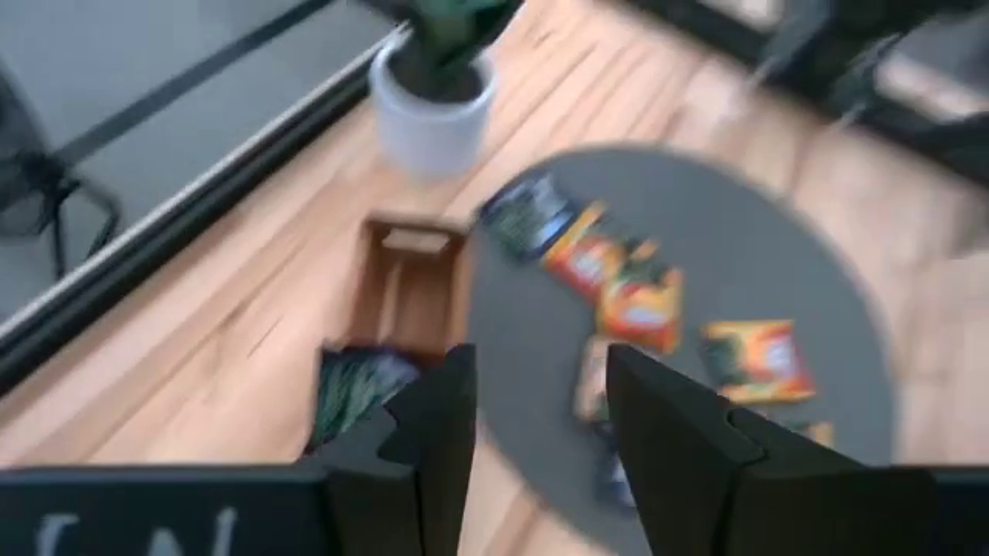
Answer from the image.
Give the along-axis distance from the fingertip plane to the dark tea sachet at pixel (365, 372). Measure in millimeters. About 160 mm
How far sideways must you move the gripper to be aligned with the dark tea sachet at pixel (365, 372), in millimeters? Left 88 mm
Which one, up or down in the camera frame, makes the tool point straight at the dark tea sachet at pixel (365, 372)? Down
